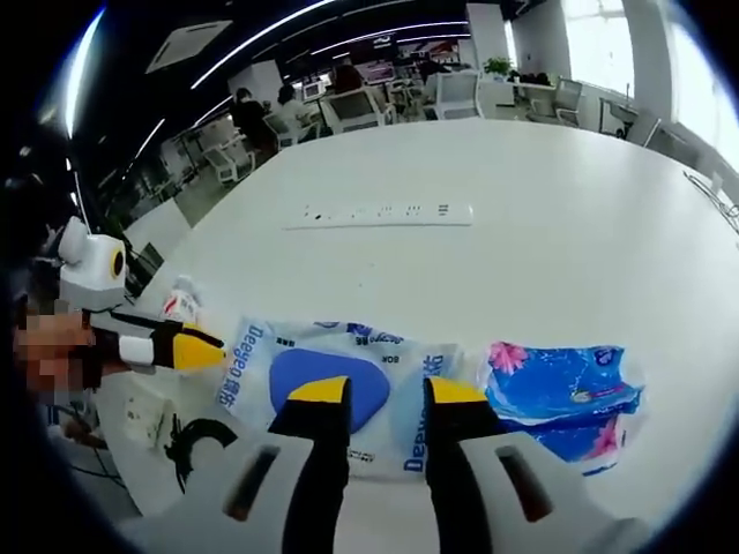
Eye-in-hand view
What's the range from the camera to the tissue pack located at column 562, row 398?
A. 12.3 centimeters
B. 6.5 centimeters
A. 12.3 centimeters
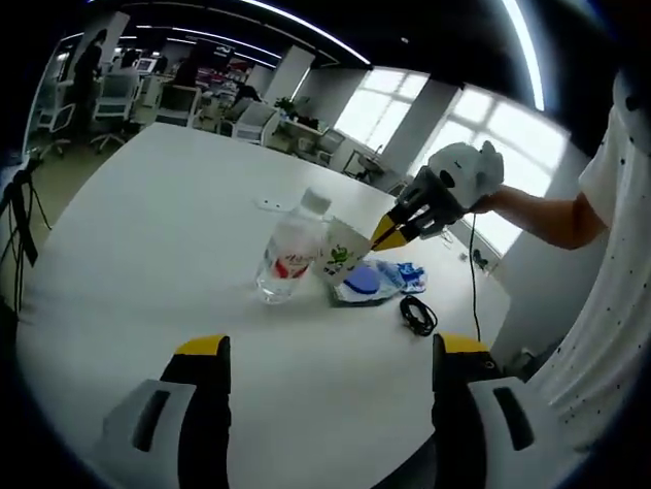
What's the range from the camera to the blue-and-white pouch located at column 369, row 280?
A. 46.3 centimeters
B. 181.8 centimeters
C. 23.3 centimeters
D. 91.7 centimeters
A. 46.3 centimeters
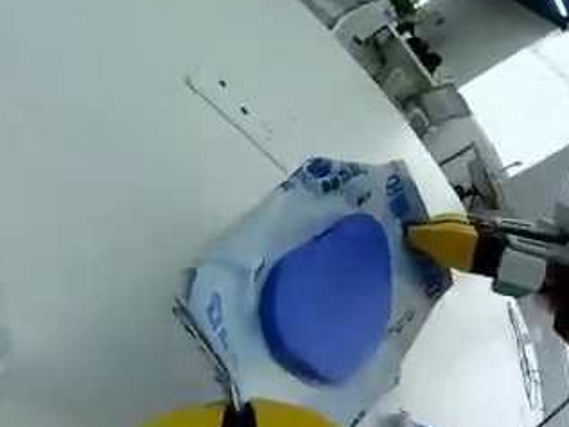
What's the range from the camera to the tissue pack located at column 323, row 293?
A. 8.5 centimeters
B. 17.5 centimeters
B. 17.5 centimeters
